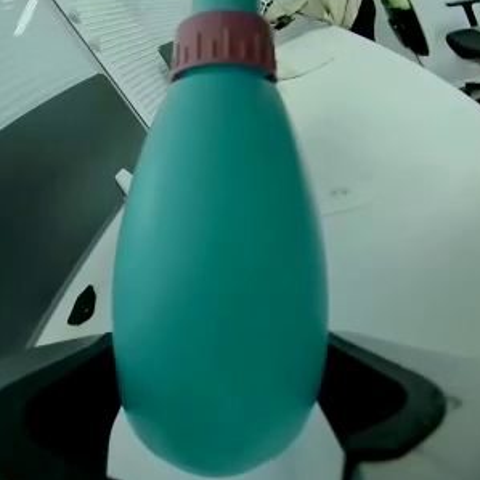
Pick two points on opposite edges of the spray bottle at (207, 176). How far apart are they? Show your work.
Real span ≈ 5.3 cm
Endpoints: (134, 176), (305, 176)
Span in the image = 305 - 134 = 171 px
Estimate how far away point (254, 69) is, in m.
0.072
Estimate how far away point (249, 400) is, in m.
0.062
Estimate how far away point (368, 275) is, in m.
0.141
